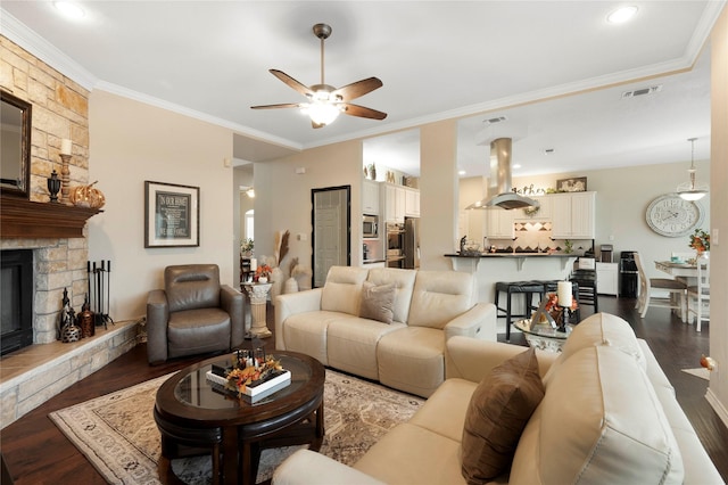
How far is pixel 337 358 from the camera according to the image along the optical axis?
9.76 ft

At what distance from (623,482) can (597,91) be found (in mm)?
4114

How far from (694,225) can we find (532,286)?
5.16 metres

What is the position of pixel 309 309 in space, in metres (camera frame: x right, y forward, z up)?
(-0.58, 3.58, -0.72)

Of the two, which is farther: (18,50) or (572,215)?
(572,215)

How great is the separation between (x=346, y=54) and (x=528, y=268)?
3.39 metres

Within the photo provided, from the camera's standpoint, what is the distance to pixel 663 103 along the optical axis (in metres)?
3.91

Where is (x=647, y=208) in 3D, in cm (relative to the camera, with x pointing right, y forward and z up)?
(599, 697, 71)

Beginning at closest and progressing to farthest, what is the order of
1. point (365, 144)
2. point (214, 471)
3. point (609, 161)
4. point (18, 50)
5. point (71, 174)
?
point (214, 471) → point (18, 50) → point (71, 174) → point (365, 144) → point (609, 161)

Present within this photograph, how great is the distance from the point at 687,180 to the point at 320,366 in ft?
27.7

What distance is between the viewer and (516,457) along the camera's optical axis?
38.4 inches

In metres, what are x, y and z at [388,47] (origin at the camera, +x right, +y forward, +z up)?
(0.21, 2.88, 1.70)

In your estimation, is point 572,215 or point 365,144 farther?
point 572,215

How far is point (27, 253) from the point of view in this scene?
112 inches

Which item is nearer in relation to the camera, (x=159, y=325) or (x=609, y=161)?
(x=159, y=325)

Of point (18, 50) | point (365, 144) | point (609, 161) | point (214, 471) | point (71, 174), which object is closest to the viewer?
point (214, 471)

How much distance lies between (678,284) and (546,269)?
2.48m

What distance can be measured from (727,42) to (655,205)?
19.7 feet

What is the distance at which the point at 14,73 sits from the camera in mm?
2641

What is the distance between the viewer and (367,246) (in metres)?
5.74

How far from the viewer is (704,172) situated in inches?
259

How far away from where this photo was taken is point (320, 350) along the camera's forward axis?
3061mm

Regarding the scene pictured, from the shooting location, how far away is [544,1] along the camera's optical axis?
7.66 ft
